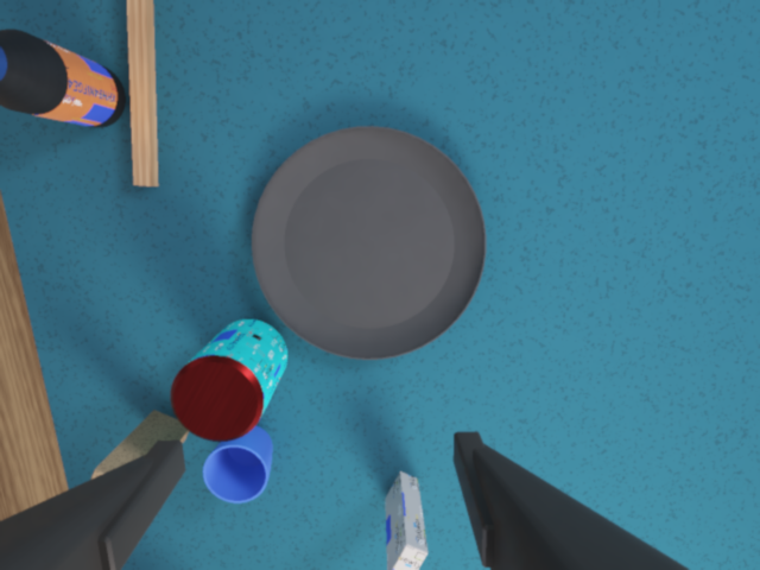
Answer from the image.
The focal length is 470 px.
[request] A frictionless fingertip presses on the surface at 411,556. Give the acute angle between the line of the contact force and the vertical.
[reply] roughly 0 deg
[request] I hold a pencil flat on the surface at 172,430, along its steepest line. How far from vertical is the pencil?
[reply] roughly 0 deg
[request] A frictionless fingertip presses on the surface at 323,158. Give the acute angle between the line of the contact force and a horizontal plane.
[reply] roughly 67 deg
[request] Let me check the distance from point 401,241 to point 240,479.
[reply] roughly 29 cm
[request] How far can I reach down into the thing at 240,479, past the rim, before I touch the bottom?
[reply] roughly 5 cm
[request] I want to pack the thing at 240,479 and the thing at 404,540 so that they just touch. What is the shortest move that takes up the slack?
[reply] roughly 13 cm
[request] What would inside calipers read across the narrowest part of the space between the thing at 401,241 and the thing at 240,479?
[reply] roughly 11 cm
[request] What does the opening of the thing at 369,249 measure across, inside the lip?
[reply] roughly 22 cm
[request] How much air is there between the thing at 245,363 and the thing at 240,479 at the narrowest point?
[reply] roughly 4 cm
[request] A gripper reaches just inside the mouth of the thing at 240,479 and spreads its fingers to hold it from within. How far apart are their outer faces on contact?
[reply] roughly 6 cm
